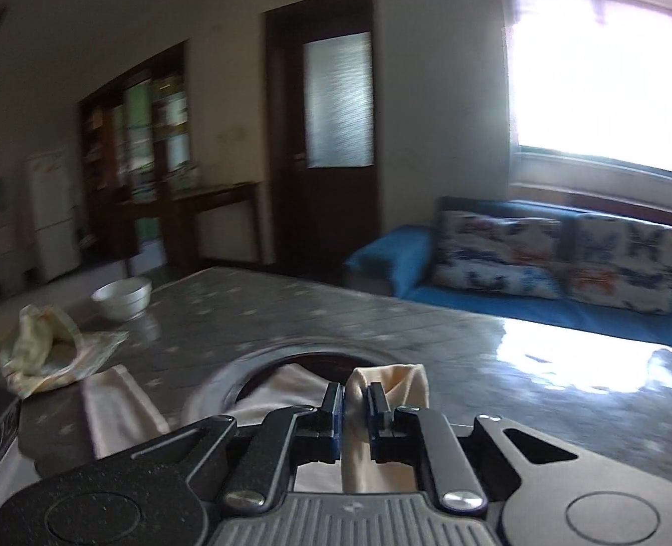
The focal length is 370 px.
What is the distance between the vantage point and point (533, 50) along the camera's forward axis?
2.007 m

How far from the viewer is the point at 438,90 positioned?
72.37 inches

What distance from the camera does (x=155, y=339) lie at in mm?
616

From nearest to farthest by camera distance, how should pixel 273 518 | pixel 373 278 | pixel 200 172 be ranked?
pixel 273 518 → pixel 373 278 → pixel 200 172

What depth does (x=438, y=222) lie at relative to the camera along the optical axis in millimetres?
1876

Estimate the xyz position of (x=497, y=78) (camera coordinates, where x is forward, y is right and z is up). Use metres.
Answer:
(1.676, 0.853, 1.081)

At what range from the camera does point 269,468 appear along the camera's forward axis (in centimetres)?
6.5

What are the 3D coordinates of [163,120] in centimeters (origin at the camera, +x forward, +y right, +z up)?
(302.9, -163.0, 146.0)

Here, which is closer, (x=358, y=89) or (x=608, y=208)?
(x=608, y=208)

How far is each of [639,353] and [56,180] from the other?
15.159ft

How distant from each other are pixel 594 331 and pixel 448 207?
1.021m

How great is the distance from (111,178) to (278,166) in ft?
8.250

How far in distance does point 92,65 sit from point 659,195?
5.514 meters

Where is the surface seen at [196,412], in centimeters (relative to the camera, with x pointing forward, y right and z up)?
(42.7, -18.1, -17.5)

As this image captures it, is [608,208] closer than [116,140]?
Yes

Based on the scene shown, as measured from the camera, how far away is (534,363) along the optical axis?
1.588 ft

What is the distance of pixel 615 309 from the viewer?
1.342m

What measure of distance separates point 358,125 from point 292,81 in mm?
612

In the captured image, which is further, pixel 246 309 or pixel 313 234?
pixel 313 234

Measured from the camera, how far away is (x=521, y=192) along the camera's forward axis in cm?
200.0

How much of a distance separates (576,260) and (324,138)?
6.154ft

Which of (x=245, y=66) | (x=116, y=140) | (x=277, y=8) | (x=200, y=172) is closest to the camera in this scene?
(x=277, y=8)

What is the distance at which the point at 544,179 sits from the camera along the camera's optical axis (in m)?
2.173
